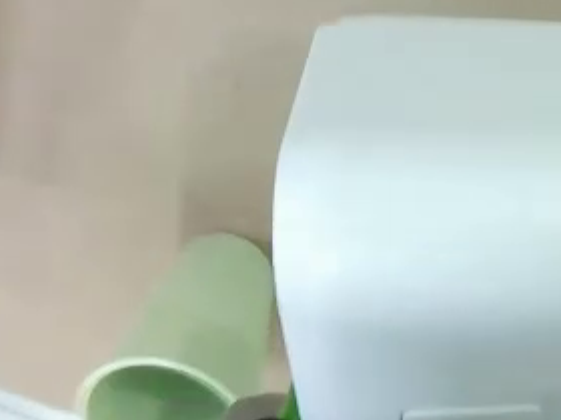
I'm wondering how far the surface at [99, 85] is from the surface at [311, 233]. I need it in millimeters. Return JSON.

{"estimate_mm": 384}

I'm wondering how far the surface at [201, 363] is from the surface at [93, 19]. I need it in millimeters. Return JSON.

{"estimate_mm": 225}

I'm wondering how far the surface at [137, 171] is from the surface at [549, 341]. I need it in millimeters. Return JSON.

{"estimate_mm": 398}

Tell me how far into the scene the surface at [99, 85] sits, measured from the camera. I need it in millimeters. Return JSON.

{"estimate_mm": 449}

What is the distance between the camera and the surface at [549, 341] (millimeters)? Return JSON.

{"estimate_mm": 93}

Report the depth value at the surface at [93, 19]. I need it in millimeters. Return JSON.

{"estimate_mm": 433}

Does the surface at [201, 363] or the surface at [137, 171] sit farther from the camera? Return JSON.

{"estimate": "surface at [137, 171]"}

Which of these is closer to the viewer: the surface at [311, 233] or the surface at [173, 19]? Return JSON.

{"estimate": "surface at [311, 233]"}

